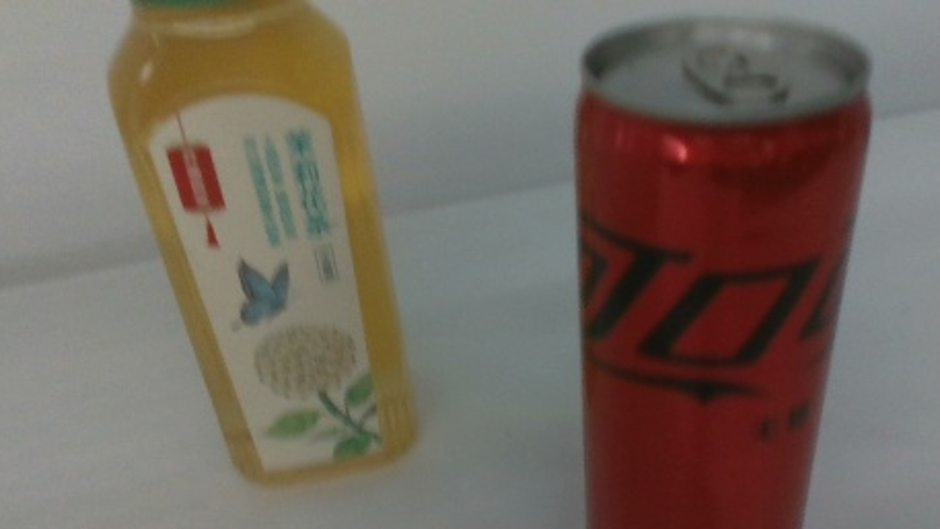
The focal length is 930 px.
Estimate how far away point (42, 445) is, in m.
0.323
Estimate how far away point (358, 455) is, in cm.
29.2
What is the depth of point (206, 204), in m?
0.237
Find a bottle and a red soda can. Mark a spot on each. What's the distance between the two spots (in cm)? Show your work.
Bottle: pixel (229, 71), depth ~ 22.3 cm
Red soda can: pixel (722, 120), depth ~ 16.0 cm
Difference across the image ~ 11.1 cm
Depth difference = 22.3 - 16.0 = 6.3 cm
Distance = sqrt(difference across the image**2 + depth difference**2) = sqrt(11.1**2 + 6.3**2) = 12.8 cm
